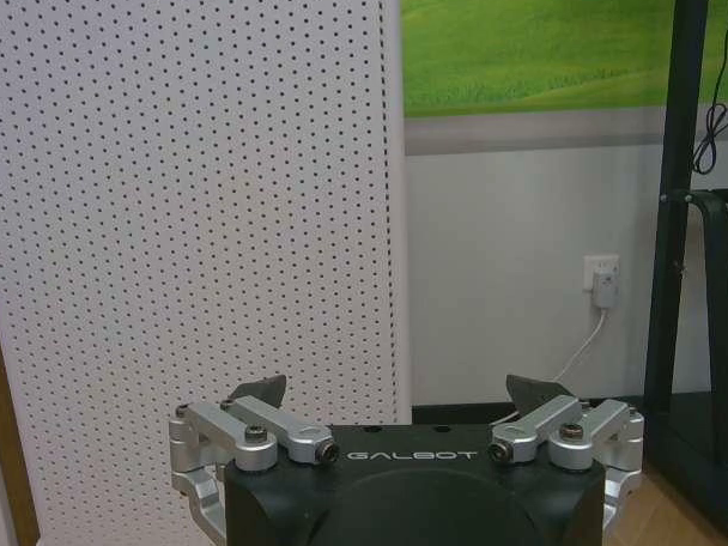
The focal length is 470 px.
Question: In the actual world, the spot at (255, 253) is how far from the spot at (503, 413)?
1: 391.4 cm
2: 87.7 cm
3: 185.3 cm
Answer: 2: 87.7 cm

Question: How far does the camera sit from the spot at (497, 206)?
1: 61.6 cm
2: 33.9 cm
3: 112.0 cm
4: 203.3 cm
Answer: 3: 112.0 cm

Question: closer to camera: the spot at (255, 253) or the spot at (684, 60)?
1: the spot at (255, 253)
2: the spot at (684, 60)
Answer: 1: the spot at (255, 253)

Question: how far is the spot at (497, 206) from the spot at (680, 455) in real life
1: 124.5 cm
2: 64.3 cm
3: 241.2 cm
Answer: 2: 64.3 cm

